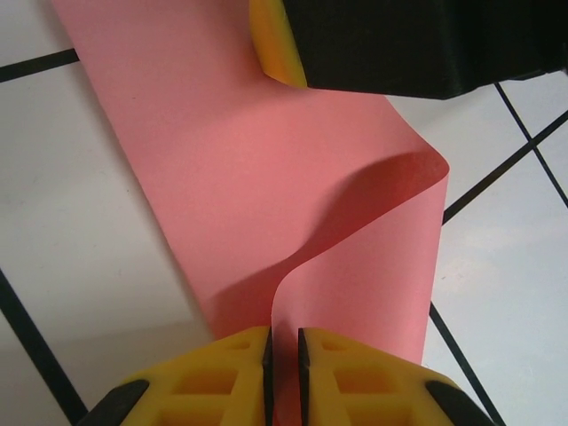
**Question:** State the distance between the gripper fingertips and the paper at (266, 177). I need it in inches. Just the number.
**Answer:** 1.9

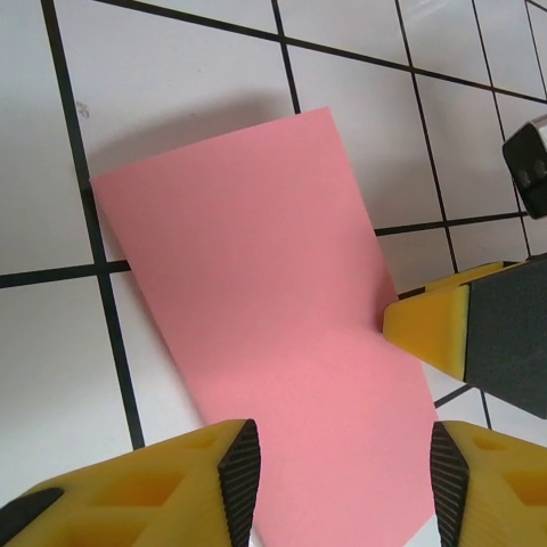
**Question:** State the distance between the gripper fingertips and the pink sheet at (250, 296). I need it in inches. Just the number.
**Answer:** 3.4

